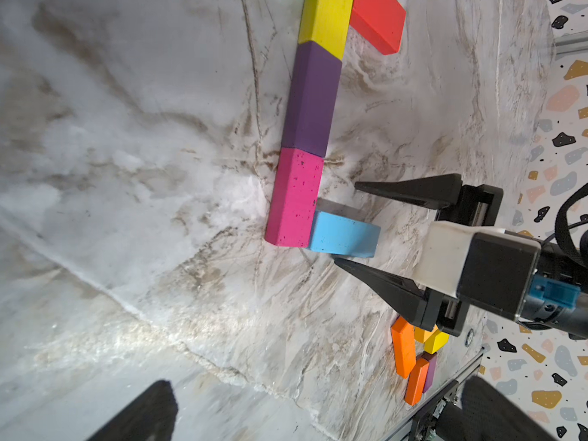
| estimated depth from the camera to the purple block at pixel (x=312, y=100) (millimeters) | 186 |
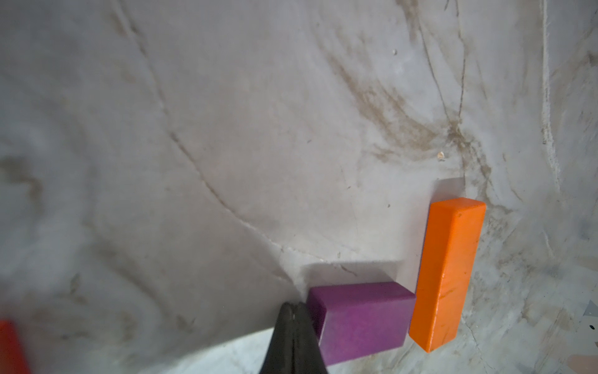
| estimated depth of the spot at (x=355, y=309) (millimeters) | 92 |
